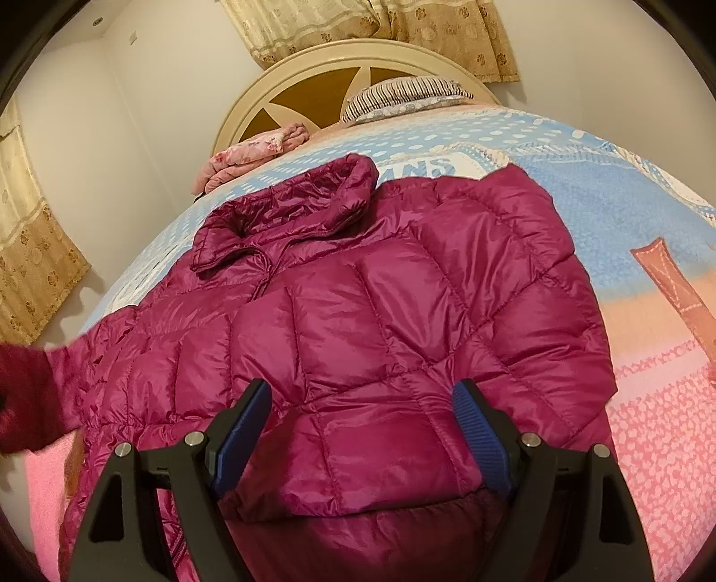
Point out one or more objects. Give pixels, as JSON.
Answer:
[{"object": "bed", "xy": [627, 215]}]

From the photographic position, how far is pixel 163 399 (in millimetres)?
138

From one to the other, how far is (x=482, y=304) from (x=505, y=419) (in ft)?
0.201

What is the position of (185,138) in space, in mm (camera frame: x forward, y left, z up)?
(1393, 1267, 1225)

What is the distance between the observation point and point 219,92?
1.189 m

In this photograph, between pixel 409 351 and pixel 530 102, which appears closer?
pixel 409 351

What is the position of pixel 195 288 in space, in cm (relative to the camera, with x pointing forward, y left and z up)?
(25.3, 17.6, 2.0)

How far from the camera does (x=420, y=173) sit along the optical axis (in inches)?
13.34

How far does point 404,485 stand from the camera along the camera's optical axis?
7.9cm

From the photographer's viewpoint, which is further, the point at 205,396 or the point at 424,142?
the point at 424,142

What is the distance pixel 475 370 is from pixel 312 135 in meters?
1.564

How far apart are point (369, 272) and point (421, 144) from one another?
450 millimetres

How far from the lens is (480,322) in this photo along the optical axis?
0.382ft

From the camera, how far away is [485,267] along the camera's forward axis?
0.132 m

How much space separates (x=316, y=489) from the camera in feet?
0.281

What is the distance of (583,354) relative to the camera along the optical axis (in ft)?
0.272

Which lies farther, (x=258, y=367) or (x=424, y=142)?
(x=424, y=142)

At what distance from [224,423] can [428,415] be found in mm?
77
